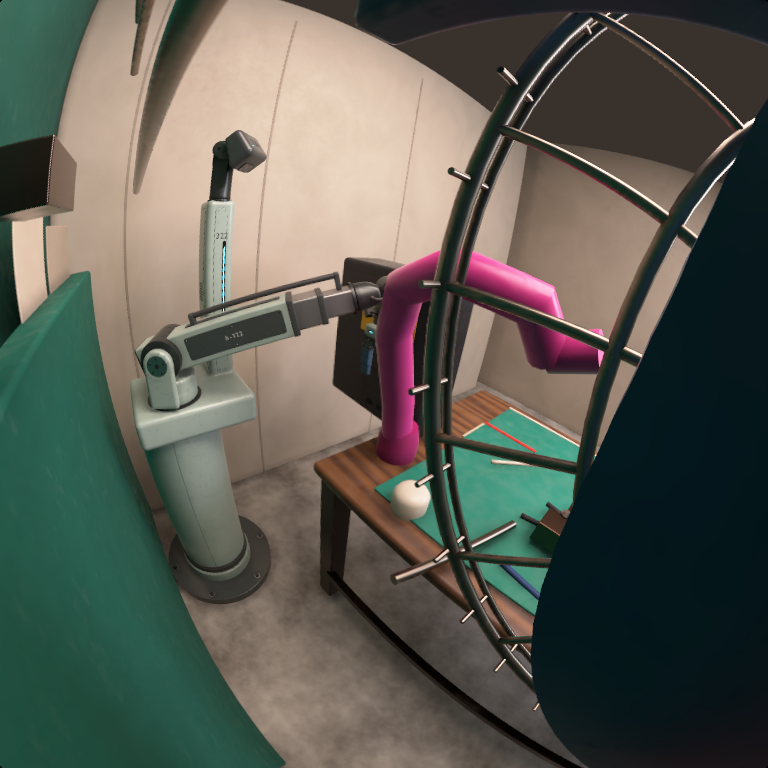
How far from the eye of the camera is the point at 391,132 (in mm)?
1322

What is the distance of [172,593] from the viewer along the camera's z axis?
730 millimetres

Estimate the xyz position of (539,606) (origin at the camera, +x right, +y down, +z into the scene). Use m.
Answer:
(0.086, 0.123, 0.137)

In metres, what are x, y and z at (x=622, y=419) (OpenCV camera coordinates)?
(0.089, 0.013, 0.098)

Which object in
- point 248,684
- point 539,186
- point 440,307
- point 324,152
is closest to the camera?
point 440,307

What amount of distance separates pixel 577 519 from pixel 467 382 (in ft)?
9.74

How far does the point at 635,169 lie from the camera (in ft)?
5.38

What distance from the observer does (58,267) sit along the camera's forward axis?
1.652 ft

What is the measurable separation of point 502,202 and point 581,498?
2.71 meters

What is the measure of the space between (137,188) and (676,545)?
547mm

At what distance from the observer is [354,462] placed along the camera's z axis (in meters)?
0.89

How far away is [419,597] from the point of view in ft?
3.92

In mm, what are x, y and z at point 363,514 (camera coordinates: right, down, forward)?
(-49, 312, 738)

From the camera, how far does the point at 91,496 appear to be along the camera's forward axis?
0.36 metres

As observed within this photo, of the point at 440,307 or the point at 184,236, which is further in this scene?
the point at 184,236

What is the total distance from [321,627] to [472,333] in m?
2.39

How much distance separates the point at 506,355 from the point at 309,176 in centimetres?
244.6

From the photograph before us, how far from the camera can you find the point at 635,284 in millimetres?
182

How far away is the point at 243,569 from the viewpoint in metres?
1.13

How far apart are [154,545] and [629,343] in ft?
10.45

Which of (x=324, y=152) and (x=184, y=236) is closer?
(x=184, y=236)

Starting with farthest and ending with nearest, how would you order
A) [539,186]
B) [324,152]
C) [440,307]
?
[539,186]
[324,152]
[440,307]
